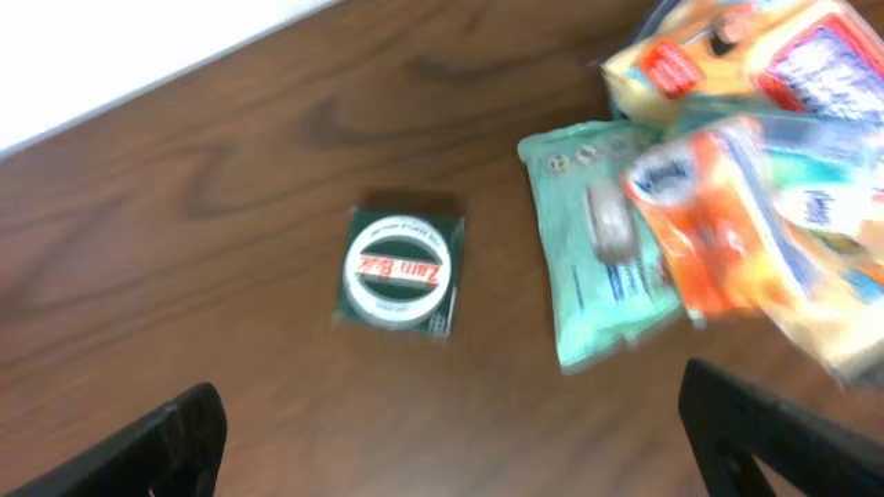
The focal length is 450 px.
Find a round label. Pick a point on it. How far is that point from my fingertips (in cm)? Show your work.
Where the fingertips would meet: at (437, 411), depth ≈ 9.5 cm
Round label: at (397, 262), depth ≈ 24.2 cm
Forward = object depth - fingertip depth = 24.2 - 9.5 = 14.7 cm
Right of the fingertips ≈ -2.2 cm
Down from the fingertips ≈ -2.6 cm
Distance = sqrt(forward^2 + right^2 + down^2) = sqrt(14.7^2 + (-2.2)^2 + (-2.6)^2) = 15.1 cm
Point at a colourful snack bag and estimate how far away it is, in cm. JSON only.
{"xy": [788, 54], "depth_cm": 20.6}
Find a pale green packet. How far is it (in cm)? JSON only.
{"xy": [615, 298], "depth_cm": 22.0}
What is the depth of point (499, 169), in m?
0.271
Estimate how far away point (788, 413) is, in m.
0.068
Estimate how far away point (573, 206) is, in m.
0.231
